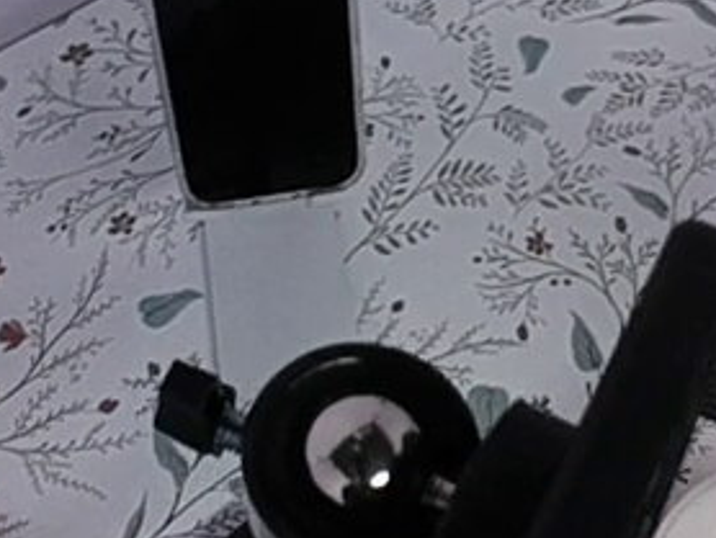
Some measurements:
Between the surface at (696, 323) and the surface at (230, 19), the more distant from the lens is the surface at (230, 19).
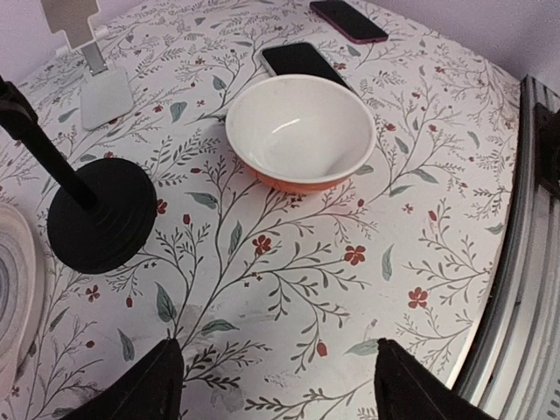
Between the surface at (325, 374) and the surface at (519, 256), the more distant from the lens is the surface at (519, 256).
